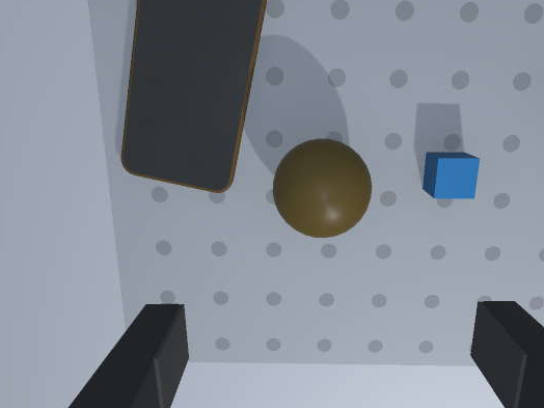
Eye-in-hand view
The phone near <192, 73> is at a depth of 9.9 inches.
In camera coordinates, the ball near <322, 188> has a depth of 8.6 inches.
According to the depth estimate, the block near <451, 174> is 9.6 inches from the camera.
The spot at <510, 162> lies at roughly 10.4 inches from the camera.
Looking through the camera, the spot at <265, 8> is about 9.6 inches away.
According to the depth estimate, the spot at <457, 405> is 12.4 inches from the camera.
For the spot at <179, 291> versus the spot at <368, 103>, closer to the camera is the spot at <368, 103>.
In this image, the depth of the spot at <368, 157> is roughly 10.6 inches.
